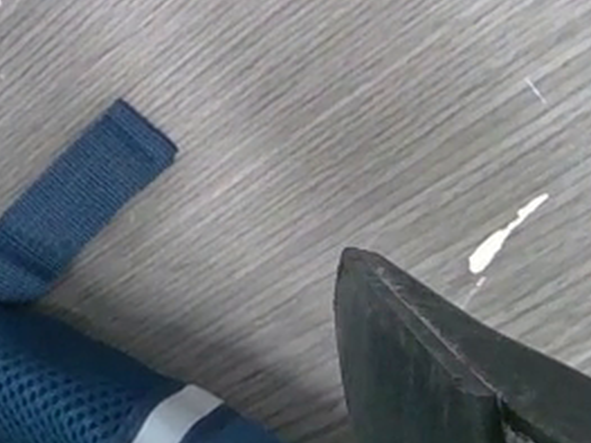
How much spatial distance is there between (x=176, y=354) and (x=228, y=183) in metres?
0.06

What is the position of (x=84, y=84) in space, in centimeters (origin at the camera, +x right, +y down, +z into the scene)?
(-6.4, -4.2, 28.8)

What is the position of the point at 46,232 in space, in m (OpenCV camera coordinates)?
(-0.073, 0.003, 0.278)

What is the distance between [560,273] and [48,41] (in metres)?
0.16

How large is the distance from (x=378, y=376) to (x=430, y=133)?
141 millimetres

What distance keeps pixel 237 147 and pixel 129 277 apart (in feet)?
0.18

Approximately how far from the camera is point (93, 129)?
28.1cm

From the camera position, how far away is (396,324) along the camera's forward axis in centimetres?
11.9

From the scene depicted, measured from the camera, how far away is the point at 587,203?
251 mm

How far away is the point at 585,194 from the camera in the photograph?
25.0 centimetres

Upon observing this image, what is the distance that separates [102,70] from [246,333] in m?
0.09

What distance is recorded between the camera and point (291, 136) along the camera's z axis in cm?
27.0

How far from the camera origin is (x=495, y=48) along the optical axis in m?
0.25

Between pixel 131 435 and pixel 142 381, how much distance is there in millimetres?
17

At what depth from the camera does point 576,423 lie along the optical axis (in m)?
0.09

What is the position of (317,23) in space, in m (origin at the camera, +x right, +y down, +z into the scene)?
(0.005, -0.053, 0.263)

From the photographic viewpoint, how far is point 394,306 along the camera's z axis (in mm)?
122

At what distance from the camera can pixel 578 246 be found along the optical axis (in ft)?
0.83
